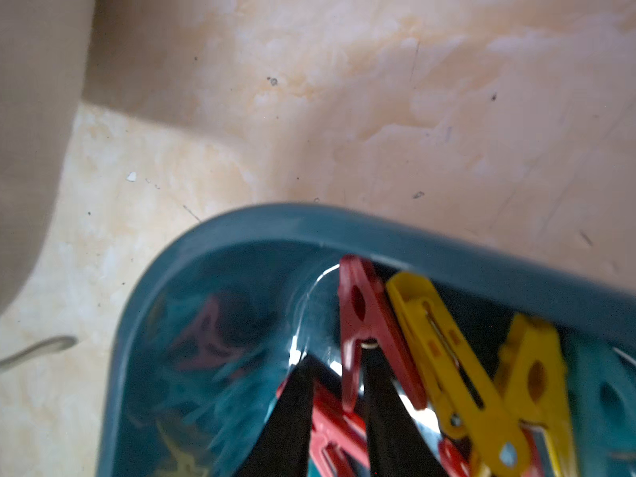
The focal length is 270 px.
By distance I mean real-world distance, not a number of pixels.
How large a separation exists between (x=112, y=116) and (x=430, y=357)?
0.198 meters

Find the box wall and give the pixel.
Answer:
[322,218]

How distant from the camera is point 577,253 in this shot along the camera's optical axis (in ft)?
0.259

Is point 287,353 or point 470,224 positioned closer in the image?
point 470,224

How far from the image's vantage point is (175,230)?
14.7 cm

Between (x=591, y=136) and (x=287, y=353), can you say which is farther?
(x=287, y=353)

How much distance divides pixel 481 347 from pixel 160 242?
0.161 metres

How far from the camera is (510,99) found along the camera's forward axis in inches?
3.27

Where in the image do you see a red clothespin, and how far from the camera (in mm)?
(359, 305), 97 mm

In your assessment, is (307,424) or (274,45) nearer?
(307,424)

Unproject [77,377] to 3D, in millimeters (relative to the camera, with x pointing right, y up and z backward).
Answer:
(-167, -90, -197)

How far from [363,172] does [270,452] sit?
87mm

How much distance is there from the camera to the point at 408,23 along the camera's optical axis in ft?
0.305

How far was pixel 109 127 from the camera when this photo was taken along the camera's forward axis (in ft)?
0.526

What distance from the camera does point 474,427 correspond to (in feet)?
0.252

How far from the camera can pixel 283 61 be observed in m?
0.113

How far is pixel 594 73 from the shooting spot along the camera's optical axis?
74mm

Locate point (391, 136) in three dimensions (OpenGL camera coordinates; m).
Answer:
(0.028, 0.036, -0.099)

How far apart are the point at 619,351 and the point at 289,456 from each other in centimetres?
9.5
